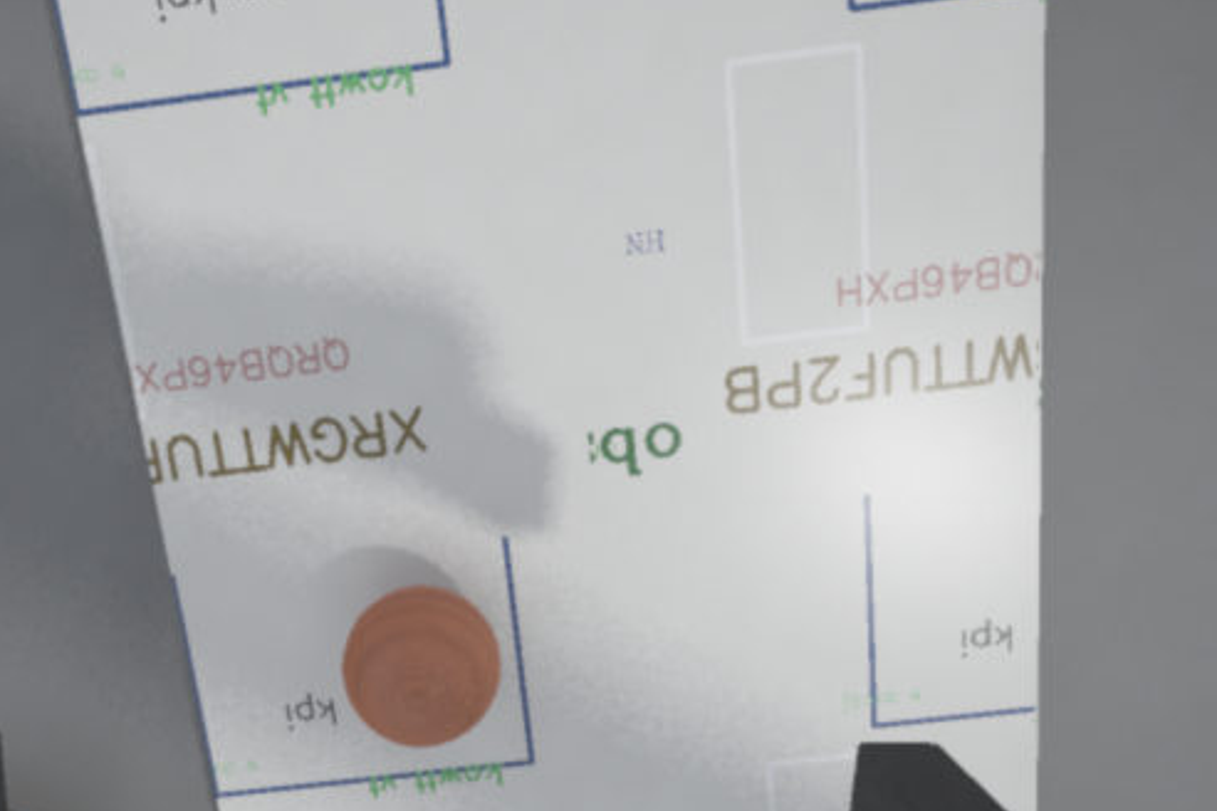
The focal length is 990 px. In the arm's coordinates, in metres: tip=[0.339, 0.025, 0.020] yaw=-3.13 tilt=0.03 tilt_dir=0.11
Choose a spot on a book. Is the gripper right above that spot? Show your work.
Book: pixel (580, 404)
Where the gripper would land: (447, 612)
Error right in the picture ≈ 0.023 m
Error up in the picture ≈ 0.034 m
Picture right, in the arm's axes = (cos(yaw), sin(yaw)) = (cos(-3.13), sin(-3.13)) = (-1.000, -0.012)
Picture up, in the arm's axes = (-sin(yaw), cos(yaw)) = (0.012, -1.000)
Move = error right × picture right + error up × picture up = 0.023 × (-1.000, -0.012) + 0.034 × (0.012, -1.000) = (-0.023, -0.034) m
New position = tip + move = (0.339, 0.025) + (-0.023, -0.034) = (0.316, -0.009) m
Length of the move = √((-0.023)² + (-0.034)²) = 0.041 m
Lined up (within 0.02 m)? 0.041 ≥ 0.02, so no
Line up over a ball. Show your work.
Ball: pixel (421, 666)
Where the gripper would land: (447, 612)
Error right in the picture ≈ -0.004 m
Error up in the picture ≈ -0.007 m
Picture right, in the arm's axes = (cos(yaw), sin(yaw)) = (cos(-3.13), sin(-3.13)) = (-1.000, -0.012)
Picture up, in the arm's axes = (-sin(yaw), cos(yaw)) = (0.012, -1.000)
Move = error right × picture right + error up × picture up = -0.004 × (-1.000, -0.012) + (-0.007) × (0.012, -1.000) = (0.004, 0.007) m
New position = tip + move = (0.339, 0.025) + (0.004, 0.007) = (0.343, 0.032) m
Length of the move = √(0.004² + 0.007²) = 0.008 m
Lined up to begin with (within 0.02 m)? 0.008 < 0.02, so yes
